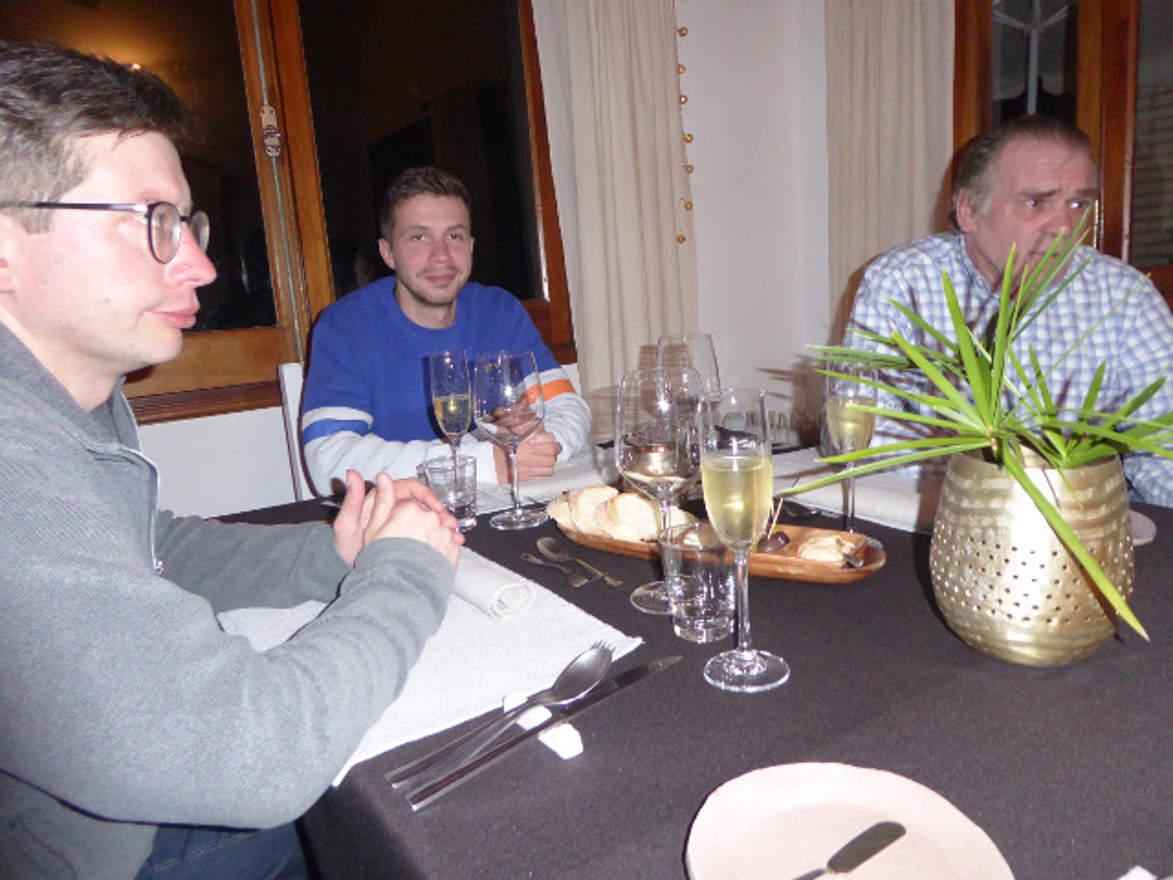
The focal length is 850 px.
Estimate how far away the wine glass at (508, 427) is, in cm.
108.2
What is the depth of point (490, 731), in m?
0.57
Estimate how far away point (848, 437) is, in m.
0.86
